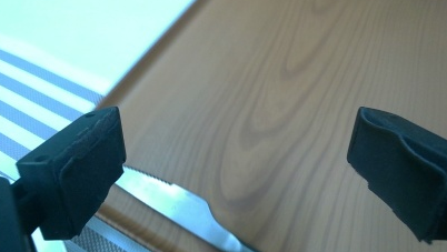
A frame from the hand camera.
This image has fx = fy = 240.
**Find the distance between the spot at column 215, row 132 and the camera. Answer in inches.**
7.5 inches

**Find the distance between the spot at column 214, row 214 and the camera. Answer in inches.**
6.3 inches

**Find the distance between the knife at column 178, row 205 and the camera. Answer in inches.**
6.4 inches

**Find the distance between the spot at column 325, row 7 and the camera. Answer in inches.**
11.0 inches

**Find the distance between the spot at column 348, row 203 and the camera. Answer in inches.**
6.4 inches

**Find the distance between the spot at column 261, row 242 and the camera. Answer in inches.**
5.9 inches

